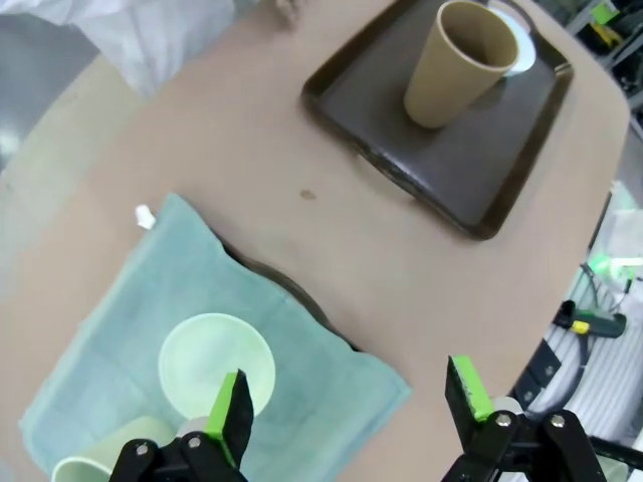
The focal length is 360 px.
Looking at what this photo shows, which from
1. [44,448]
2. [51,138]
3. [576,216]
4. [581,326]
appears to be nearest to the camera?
[44,448]

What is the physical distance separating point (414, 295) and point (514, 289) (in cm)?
14.2

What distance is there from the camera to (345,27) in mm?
442

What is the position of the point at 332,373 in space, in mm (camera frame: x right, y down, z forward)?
(12, 137, 379)

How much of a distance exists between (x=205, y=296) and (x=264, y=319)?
2.73 inches

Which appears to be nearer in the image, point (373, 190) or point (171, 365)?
point (171, 365)

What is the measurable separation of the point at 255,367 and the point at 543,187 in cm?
43.8

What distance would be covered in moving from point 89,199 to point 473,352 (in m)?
0.51

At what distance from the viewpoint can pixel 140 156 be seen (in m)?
0.40

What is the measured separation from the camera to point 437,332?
0.41m

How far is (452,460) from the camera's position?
391 millimetres

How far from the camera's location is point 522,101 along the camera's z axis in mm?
453

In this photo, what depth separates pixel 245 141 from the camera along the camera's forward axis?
411mm

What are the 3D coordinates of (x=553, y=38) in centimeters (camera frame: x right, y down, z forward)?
(42.0, -37.7, 48.7)

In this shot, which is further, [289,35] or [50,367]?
[289,35]

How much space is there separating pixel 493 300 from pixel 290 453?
0.30 meters

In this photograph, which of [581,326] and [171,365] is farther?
[581,326]

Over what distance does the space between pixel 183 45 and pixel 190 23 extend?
4.1cm

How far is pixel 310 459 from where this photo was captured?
0.36 m

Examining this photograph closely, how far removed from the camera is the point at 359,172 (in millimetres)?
420

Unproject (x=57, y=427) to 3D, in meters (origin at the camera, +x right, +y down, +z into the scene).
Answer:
(-0.334, 0.229, 0.334)

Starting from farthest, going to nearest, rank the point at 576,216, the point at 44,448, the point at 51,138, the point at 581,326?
1. the point at 581,326
2. the point at 576,216
3. the point at 51,138
4. the point at 44,448

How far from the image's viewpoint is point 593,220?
17.66 inches
